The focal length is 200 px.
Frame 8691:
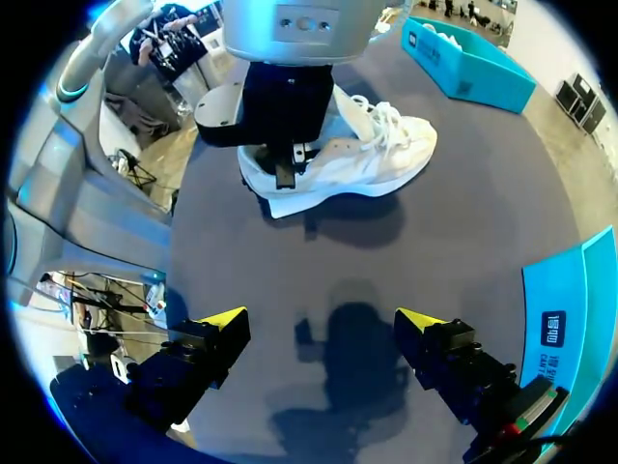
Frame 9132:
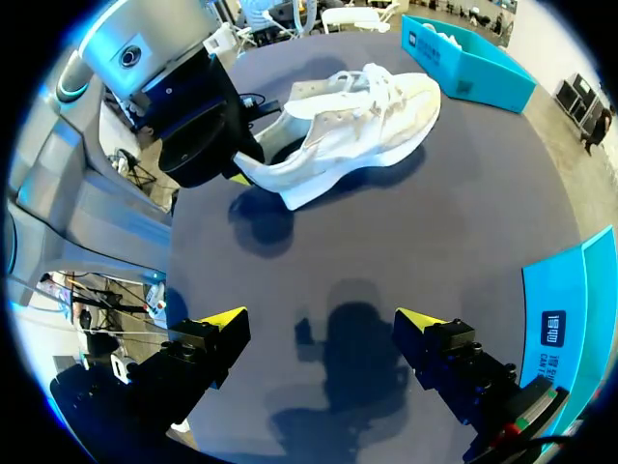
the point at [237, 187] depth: 33.3 centimetres
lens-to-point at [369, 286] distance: 25.3 centimetres
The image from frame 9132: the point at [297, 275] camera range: 27.3 centimetres
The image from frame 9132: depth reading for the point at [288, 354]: 24.2 centimetres
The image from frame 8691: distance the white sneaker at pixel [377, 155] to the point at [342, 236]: 11.7 centimetres
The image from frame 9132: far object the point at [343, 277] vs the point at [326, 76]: the point at [326, 76]
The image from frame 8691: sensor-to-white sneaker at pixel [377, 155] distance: 22.9 centimetres
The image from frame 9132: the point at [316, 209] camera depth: 29.5 centimetres
